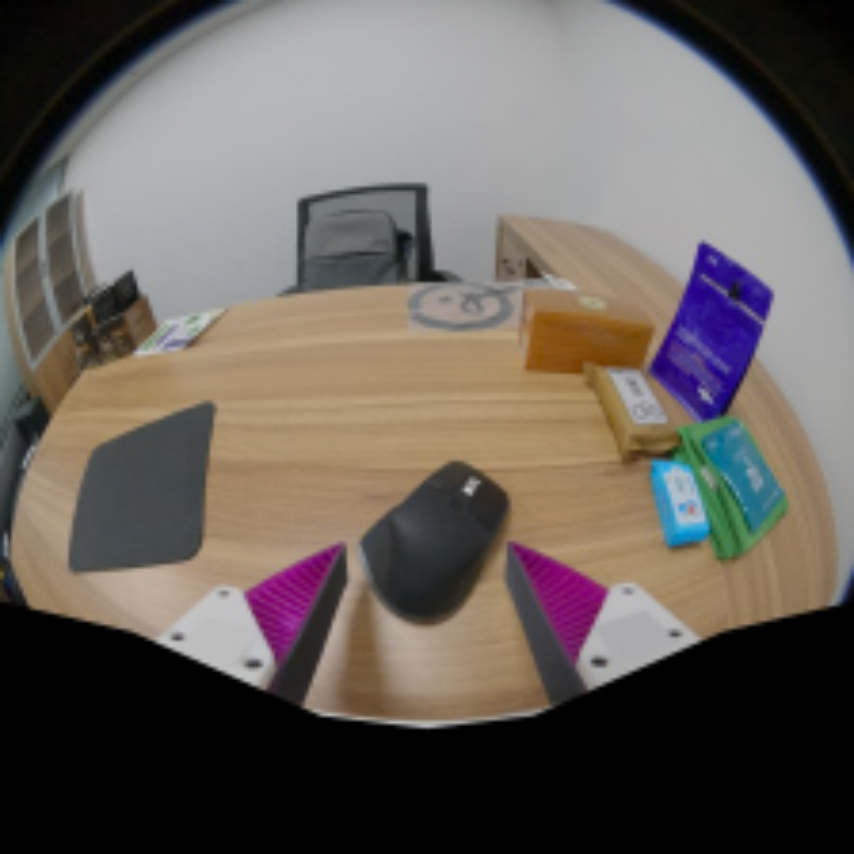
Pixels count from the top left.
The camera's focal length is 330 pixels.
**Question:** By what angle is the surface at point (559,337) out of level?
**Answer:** 88 degrees

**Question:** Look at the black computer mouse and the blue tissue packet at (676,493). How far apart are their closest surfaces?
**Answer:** 135 mm

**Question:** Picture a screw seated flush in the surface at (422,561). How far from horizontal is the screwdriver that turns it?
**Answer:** 61 degrees

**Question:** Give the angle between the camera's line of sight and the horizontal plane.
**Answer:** 46 degrees

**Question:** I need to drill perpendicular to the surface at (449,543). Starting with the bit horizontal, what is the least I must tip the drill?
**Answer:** 65 degrees

